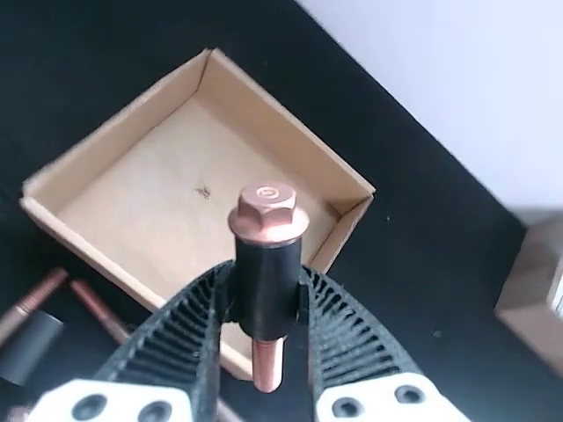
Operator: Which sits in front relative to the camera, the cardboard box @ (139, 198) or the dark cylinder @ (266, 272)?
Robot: The dark cylinder is closer.
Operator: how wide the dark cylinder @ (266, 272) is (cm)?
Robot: Maybe 1.7 cm.
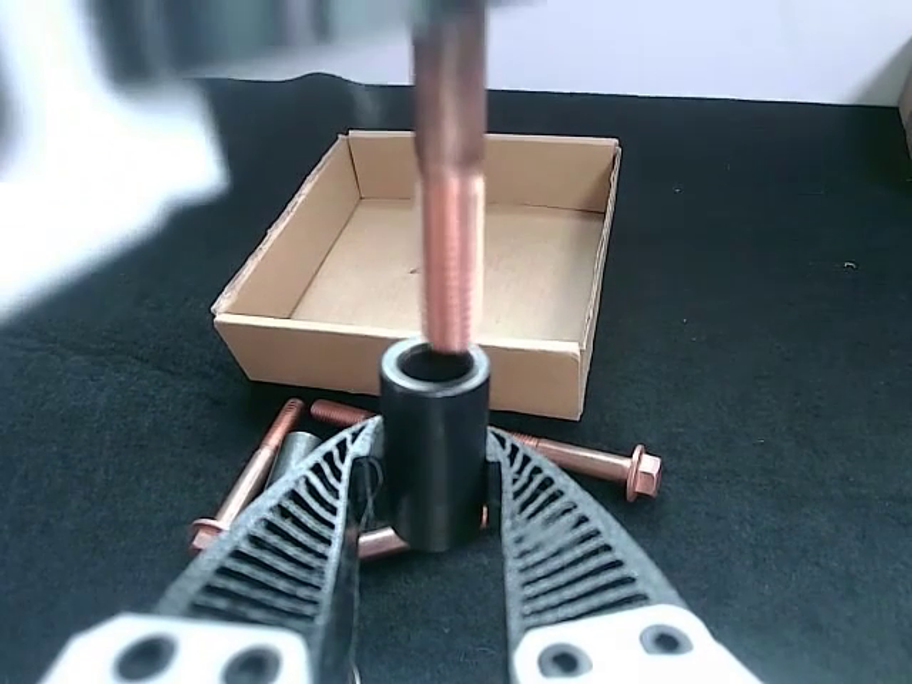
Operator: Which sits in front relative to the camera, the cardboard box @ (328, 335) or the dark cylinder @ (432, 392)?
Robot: The dark cylinder is closer.
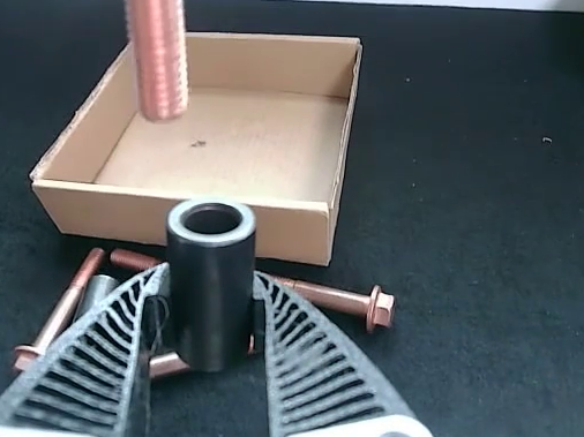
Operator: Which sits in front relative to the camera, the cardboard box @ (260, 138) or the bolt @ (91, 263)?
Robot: The bolt is closer.
